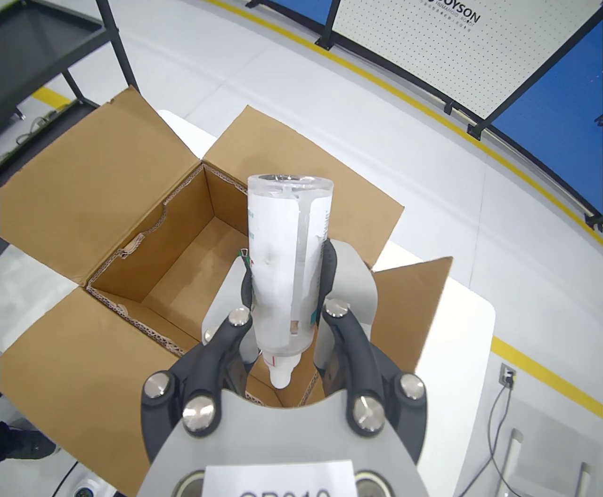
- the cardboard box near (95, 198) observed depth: 10.2 inches
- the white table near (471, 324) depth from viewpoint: 20.5 inches
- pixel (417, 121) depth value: 67.5 inches
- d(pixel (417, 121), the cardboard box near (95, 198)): 83.4 inches
